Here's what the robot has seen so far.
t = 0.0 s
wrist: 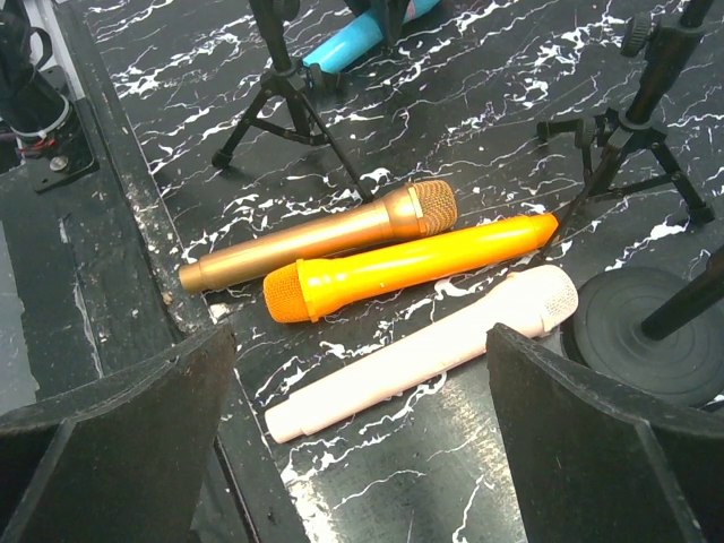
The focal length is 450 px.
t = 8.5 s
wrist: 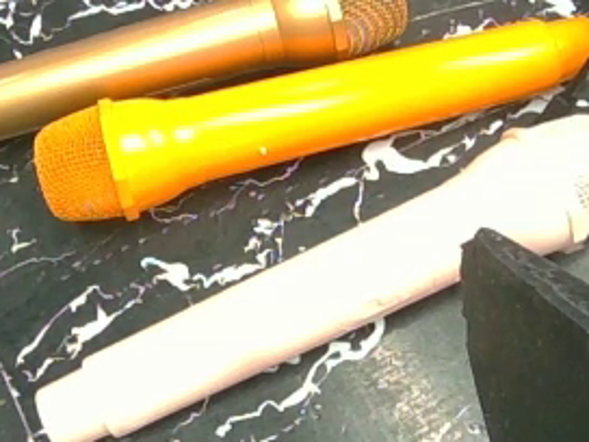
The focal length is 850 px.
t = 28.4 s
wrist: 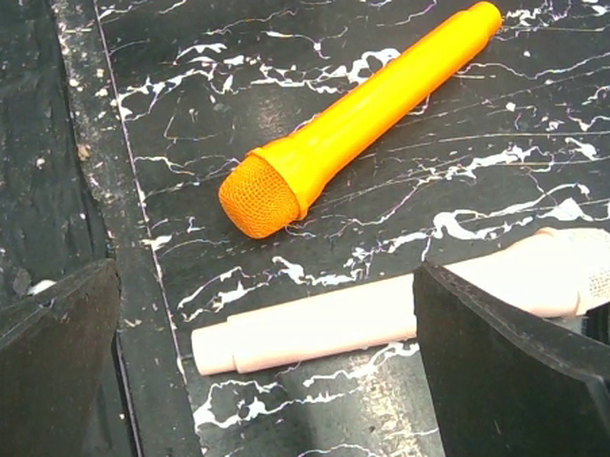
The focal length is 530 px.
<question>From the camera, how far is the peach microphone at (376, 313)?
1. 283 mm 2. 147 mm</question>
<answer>1</answer>
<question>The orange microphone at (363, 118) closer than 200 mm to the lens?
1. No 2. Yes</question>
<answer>1</answer>
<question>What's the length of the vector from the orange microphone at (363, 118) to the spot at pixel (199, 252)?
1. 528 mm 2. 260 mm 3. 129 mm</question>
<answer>3</answer>
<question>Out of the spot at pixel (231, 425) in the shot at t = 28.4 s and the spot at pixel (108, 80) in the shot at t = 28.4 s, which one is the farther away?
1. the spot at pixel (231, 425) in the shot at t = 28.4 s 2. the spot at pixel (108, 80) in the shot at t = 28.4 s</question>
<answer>2</answer>
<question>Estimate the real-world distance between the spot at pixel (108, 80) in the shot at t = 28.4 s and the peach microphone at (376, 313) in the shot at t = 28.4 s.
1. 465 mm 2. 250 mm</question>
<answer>2</answer>
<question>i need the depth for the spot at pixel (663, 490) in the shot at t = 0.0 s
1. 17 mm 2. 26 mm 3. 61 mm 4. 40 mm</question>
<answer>3</answer>
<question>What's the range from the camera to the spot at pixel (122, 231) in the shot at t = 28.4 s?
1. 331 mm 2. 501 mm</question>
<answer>1</answer>
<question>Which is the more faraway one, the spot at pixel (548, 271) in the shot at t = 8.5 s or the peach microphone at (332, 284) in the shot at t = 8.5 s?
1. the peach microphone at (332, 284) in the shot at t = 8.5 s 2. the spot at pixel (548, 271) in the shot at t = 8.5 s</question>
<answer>1</answer>
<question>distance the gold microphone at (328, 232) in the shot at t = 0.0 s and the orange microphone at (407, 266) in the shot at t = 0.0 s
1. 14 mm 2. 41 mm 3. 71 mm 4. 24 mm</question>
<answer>3</answer>
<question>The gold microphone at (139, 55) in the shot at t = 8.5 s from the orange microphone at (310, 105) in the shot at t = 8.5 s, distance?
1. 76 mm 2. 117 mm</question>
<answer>1</answer>
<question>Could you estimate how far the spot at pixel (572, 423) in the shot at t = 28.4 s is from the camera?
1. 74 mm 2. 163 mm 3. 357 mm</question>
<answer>1</answer>
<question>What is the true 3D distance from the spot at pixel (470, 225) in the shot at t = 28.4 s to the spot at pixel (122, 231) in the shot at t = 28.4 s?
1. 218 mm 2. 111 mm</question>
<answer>1</answer>
